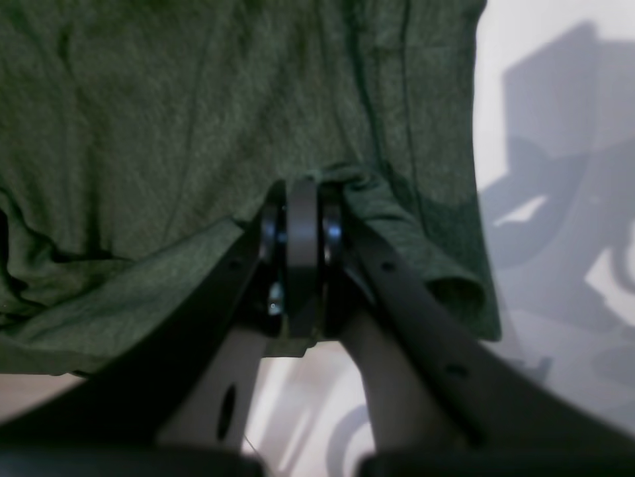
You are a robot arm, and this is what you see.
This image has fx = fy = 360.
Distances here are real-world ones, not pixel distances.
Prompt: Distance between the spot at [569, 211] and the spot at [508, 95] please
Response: 4.0 centimetres.

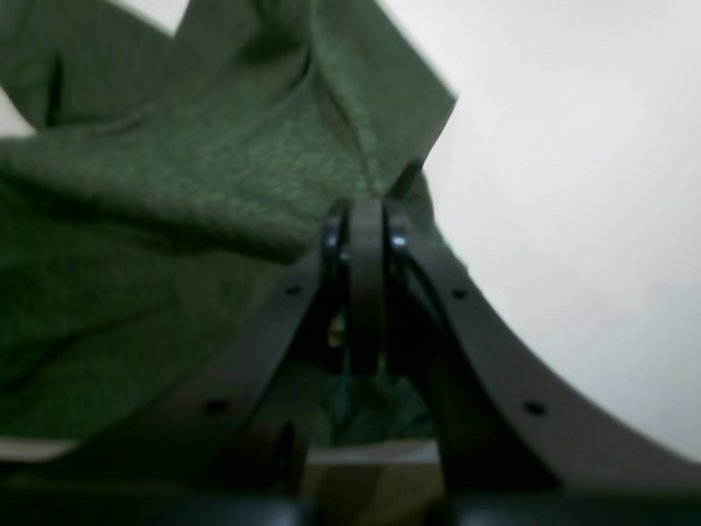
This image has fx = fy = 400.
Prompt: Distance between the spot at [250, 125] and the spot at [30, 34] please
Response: 14.4 centimetres.

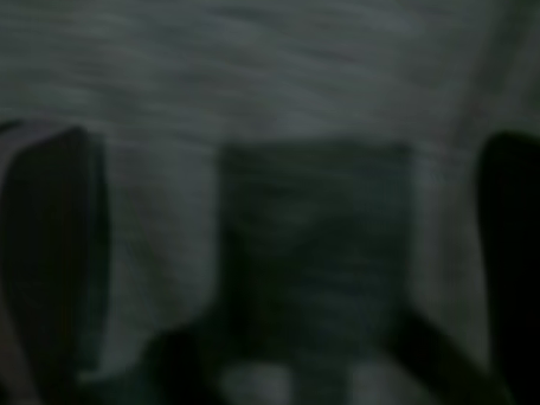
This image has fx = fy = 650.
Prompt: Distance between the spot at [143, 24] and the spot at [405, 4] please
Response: 5.3 centimetres.

